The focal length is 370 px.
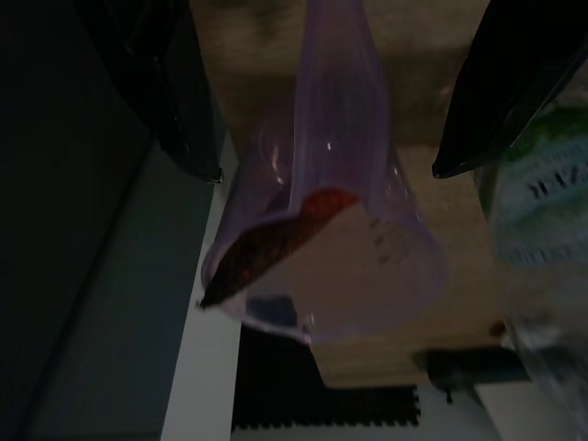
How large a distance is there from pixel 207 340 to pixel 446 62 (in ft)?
0.977

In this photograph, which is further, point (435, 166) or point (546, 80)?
point (435, 166)

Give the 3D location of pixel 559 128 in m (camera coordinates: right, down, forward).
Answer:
(0.100, -0.037, 0.135)

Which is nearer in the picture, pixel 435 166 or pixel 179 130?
pixel 179 130

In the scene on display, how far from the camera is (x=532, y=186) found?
0.437ft

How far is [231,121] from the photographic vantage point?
0.674ft

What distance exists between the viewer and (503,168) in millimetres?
143

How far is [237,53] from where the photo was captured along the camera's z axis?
0.178m

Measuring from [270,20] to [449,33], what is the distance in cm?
8.3

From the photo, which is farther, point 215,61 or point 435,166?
point 215,61

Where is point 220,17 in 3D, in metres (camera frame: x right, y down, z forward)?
(-0.034, -0.096, 0.166)

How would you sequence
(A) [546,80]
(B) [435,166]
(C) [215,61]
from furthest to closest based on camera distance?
(C) [215,61] > (B) [435,166] > (A) [546,80]

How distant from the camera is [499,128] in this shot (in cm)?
7.7

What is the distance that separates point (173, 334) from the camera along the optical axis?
0.968ft

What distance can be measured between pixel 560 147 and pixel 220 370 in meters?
0.338

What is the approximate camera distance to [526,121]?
75 mm

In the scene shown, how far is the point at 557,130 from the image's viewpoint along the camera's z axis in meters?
0.135

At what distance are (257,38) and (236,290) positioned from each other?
118 millimetres

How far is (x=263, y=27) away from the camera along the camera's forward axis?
0.168 metres

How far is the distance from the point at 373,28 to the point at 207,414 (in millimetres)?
332

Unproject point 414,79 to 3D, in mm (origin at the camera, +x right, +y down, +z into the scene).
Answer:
(61, -74, 183)

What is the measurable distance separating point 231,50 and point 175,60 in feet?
0.396

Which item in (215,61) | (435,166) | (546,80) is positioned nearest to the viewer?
(546,80)
